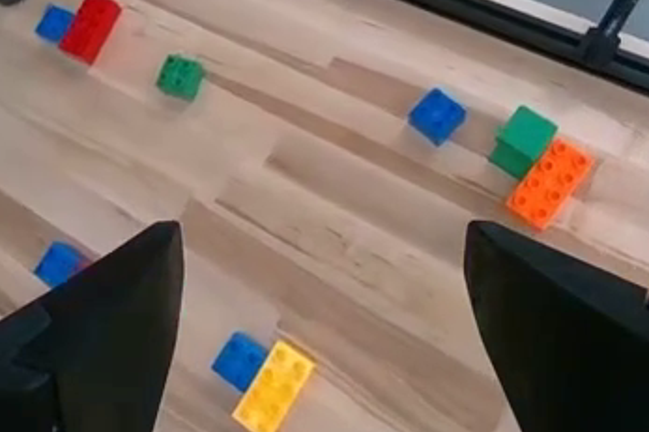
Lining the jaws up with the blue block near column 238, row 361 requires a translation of 3.8 cm left and 25.7 cm down.
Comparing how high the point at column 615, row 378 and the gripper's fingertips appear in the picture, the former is lower.
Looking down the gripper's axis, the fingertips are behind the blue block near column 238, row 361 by 27.2 cm.
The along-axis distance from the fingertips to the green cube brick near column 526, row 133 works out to 29.8 cm.
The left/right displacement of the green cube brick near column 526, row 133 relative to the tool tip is 16.2 cm right.
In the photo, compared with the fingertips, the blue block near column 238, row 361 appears lower.
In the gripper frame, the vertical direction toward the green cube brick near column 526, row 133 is down.
